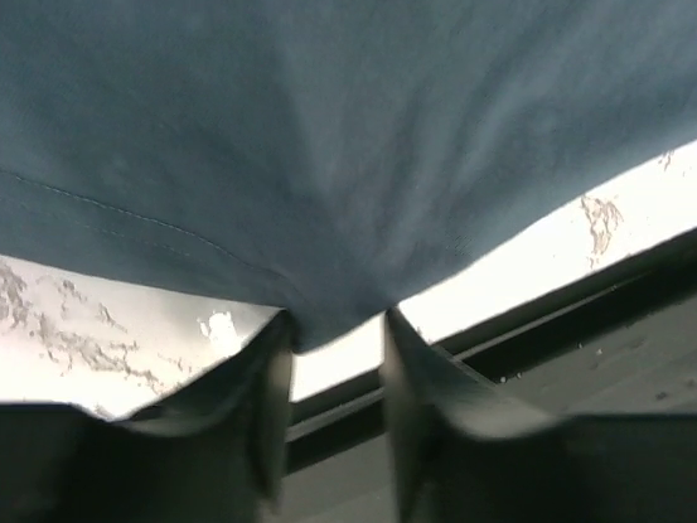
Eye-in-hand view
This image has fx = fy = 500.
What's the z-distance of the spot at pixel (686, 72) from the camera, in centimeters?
13.6 cm.
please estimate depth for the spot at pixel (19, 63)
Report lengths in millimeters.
91 mm.
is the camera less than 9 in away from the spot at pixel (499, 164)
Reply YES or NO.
YES.
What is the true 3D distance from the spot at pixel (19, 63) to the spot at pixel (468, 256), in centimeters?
12.3 cm.
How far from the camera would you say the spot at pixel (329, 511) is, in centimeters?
20.9 cm.
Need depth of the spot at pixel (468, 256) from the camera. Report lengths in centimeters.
15.4 cm.
